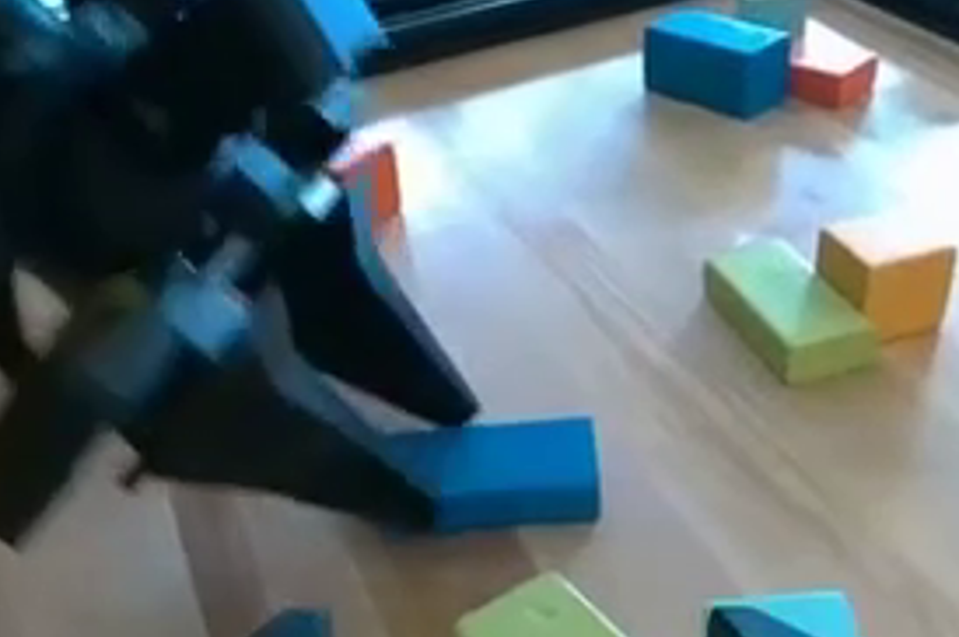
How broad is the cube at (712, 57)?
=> 0.039 m
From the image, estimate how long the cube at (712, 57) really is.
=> 0.067 m
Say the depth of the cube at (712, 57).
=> 0.493 m
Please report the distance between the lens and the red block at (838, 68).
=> 0.487 m
